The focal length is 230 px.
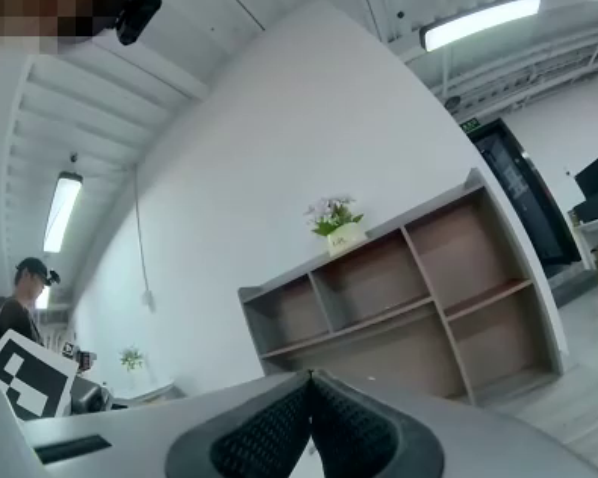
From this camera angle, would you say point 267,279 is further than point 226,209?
No

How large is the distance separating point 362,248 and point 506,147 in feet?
11.892

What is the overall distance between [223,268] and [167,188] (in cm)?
86.1

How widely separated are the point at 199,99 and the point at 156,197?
792 millimetres

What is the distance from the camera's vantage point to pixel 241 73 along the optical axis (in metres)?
1.314

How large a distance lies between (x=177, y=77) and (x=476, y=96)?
339.3 centimetres

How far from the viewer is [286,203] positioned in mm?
957

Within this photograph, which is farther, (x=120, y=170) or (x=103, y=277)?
(x=103, y=277)

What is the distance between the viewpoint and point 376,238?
2.050ft

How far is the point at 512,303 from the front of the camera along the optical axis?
502 mm

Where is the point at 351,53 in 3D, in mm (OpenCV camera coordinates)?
(234, -886, 919)

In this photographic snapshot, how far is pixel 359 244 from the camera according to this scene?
0.647 m

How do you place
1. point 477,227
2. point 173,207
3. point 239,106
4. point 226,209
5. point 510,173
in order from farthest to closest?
point 510,173, point 173,207, point 239,106, point 226,209, point 477,227

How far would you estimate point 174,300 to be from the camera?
1.287 meters

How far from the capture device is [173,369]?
1.240 m

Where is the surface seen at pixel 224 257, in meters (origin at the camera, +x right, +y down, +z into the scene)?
(-0.365, 0.089, 1.100)

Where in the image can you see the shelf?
(420,286)

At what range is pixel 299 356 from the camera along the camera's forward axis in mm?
827
